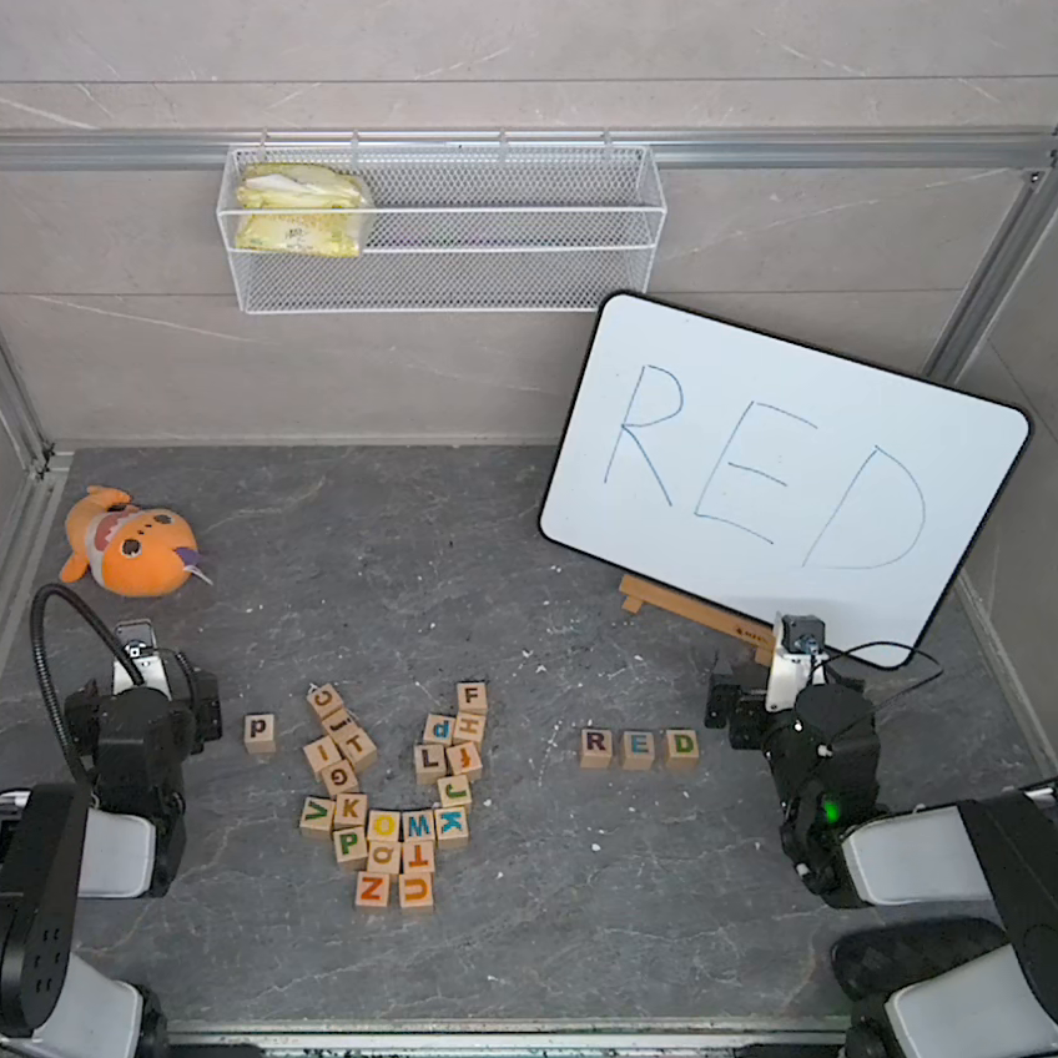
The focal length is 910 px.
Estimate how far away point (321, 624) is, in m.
1.059
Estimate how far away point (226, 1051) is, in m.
0.776
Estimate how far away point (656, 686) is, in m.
1.001
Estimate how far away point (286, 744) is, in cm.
95.8
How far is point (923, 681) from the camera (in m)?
1.008
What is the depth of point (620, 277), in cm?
98.8
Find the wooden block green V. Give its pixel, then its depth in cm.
(316, 814), 88.1 cm
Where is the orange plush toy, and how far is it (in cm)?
(125, 547), 101.4 cm
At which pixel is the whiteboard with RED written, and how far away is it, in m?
(759, 473), 0.946 m
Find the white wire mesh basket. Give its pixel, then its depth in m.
(293, 247), 0.881 m
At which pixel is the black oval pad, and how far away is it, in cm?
(877, 962), 78.7 cm
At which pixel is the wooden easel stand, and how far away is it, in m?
(636, 593), 1.035 m
